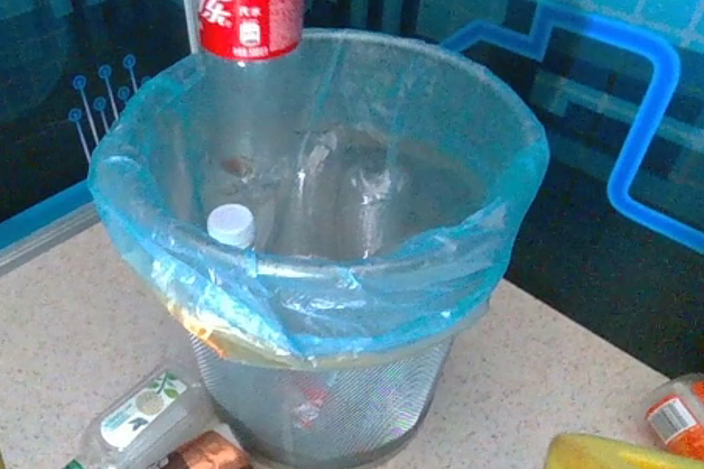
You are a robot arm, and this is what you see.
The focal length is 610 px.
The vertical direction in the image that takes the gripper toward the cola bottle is up.
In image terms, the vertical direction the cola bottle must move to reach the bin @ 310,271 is down.
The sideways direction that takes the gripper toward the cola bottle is left.
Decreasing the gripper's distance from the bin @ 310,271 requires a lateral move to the right.
